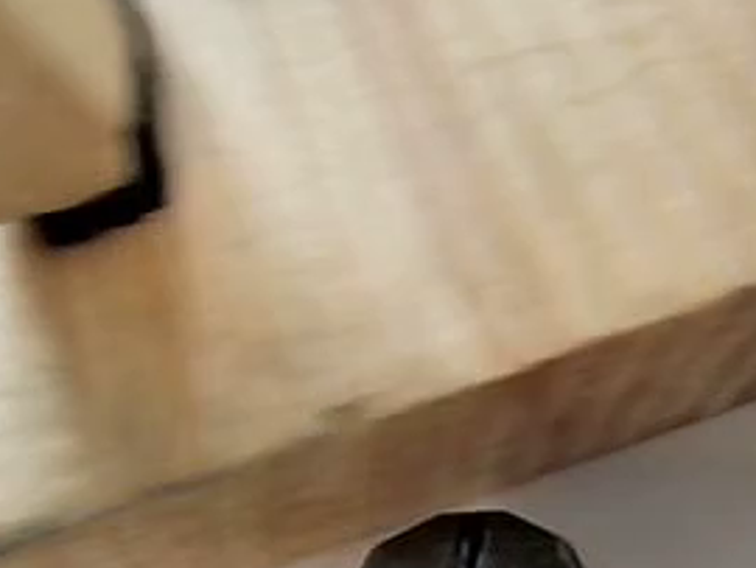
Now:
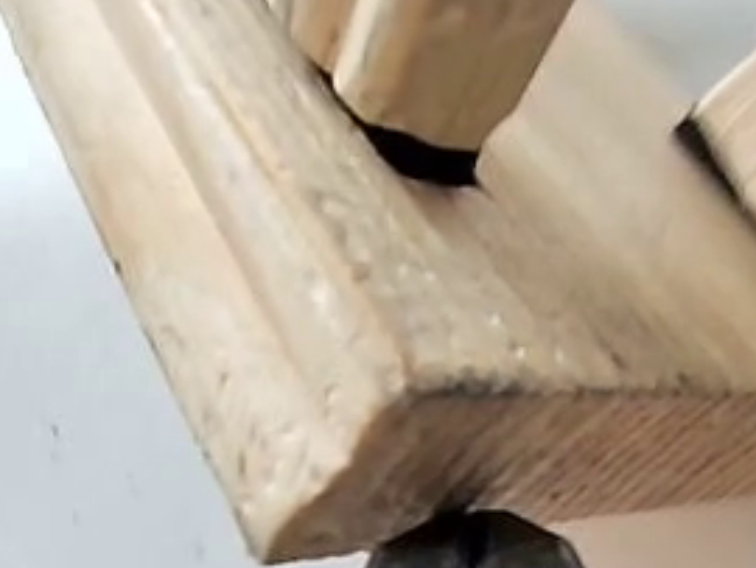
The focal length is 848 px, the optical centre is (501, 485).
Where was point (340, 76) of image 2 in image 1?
moved
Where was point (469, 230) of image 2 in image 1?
moved
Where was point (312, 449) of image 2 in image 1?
moved
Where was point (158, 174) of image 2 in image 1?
moved
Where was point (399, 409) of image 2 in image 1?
moved
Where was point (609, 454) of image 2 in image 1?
moved
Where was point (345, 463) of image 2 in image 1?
moved
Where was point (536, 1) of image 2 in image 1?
moved
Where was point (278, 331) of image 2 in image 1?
moved
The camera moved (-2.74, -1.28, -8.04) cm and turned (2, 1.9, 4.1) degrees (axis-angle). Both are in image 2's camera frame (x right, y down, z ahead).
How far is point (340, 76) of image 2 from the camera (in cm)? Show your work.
Same point in image 1: it moved, so can't triangulate
Depth ≈ 9.0 cm
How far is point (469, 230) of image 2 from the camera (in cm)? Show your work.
Same point in image 1: it moved, so can't triangulate
Depth ≈ 8.7 cm
